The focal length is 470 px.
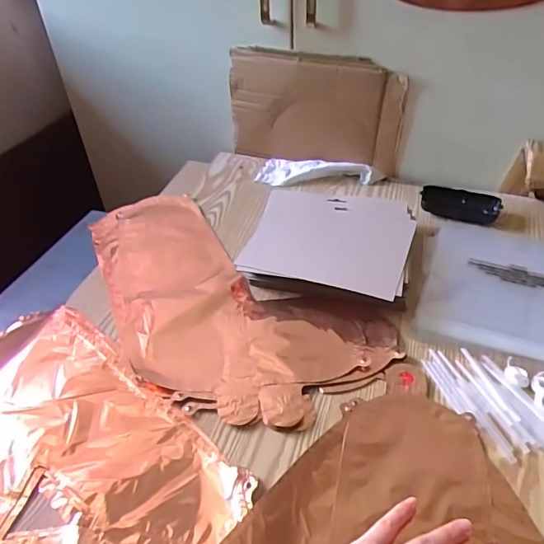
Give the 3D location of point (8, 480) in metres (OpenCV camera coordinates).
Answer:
(-0.231, 0.183, 0.412)

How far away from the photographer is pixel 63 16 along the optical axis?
0.911 m

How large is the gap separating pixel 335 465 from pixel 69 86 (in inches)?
36.75

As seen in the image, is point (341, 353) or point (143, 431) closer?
point (143, 431)

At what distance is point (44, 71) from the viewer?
1.271 metres

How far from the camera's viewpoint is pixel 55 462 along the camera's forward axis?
0.426 m

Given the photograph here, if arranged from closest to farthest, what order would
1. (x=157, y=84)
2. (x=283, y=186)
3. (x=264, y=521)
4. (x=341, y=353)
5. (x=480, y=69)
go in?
(x=264, y=521) < (x=341, y=353) < (x=480, y=69) < (x=283, y=186) < (x=157, y=84)

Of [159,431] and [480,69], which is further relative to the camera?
[480,69]

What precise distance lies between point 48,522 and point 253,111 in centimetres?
65.3

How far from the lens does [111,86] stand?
1035mm

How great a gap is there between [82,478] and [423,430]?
31.1 cm

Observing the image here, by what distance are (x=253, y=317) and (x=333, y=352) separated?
0.353 ft

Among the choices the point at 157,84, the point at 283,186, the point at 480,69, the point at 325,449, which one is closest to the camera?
the point at 325,449

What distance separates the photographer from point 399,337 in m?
0.520

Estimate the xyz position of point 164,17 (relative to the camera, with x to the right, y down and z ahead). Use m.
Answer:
(-0.236, -0.559, 1.034)

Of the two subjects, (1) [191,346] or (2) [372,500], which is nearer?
(2) [372,500]

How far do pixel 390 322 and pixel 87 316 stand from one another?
0.359 m

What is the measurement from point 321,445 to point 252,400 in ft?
0.264

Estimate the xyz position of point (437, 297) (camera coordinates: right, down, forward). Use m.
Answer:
(0.201, 0.031, 0.572)

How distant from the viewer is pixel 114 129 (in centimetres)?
107.9

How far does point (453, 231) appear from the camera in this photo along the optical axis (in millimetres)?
664

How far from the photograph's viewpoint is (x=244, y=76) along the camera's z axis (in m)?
0.765

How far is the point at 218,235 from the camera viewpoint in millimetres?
687
